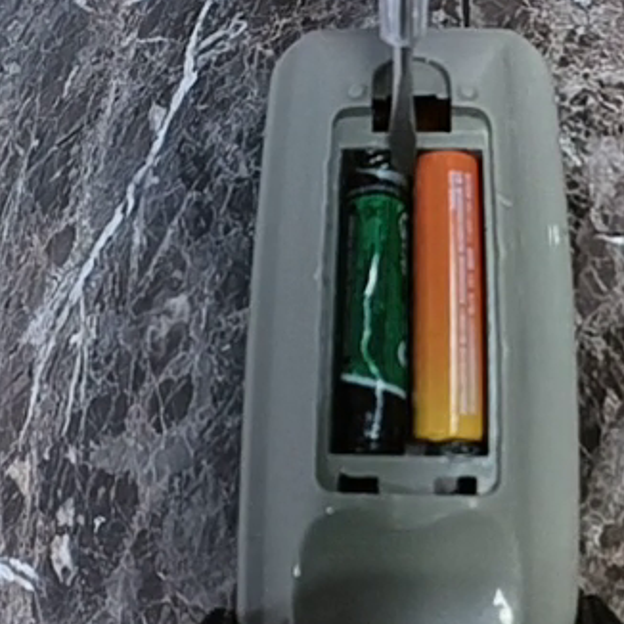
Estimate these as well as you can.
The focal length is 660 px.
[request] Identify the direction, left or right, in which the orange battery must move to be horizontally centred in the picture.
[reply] left
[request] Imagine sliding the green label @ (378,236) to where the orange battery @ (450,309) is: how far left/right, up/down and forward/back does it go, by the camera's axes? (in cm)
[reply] right 1.0, down 1.0 and back 0.4
